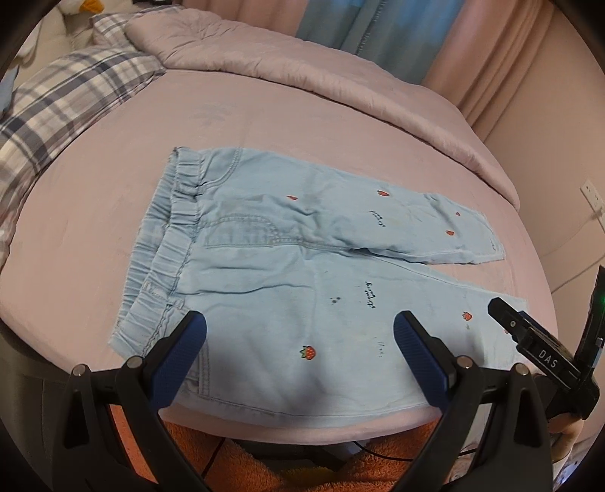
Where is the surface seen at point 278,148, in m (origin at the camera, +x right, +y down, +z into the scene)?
(-0.033, -0.149, 0.326)

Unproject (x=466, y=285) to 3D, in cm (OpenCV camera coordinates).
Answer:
(24.8, 5.5, 28.4)

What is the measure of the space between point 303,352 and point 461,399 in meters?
0.150

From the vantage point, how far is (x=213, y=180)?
0.260 meters

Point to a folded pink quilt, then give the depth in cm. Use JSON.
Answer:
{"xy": [340, 76], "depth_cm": 52.3}

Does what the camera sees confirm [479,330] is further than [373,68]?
No

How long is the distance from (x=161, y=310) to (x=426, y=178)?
0.474 metres

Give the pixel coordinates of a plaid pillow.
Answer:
[57, 114]

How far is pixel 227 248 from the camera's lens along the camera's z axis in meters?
0.216

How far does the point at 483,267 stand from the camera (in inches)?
12.49

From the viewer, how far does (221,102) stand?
386 mm

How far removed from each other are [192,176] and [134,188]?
80 mm

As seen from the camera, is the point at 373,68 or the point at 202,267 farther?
the point at 373,68

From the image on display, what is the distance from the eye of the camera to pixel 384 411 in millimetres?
170

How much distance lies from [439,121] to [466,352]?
2.241 feet

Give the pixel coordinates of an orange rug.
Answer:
(242, 472)

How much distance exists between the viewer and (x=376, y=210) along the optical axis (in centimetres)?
29.8

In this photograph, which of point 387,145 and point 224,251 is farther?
point 387,145

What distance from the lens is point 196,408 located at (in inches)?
5.22

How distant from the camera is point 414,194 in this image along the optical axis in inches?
13.84
